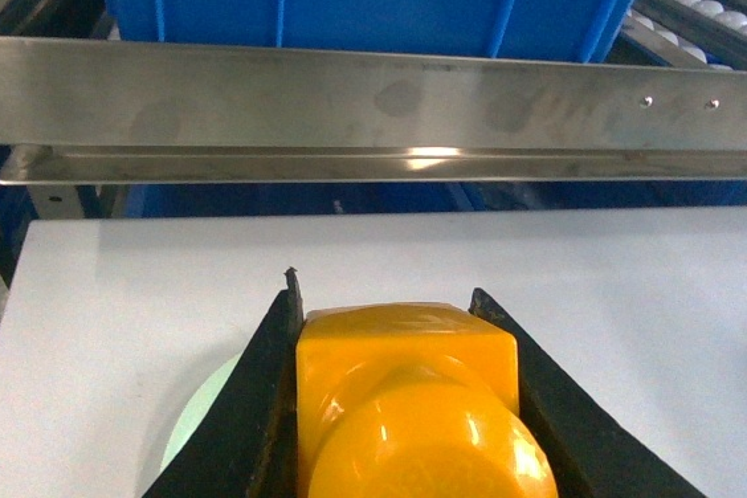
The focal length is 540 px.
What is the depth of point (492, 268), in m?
0.445
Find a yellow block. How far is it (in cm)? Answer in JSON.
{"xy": [407, 386], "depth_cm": 6.6}
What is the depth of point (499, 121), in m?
0.363
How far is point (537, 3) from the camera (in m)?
0.322
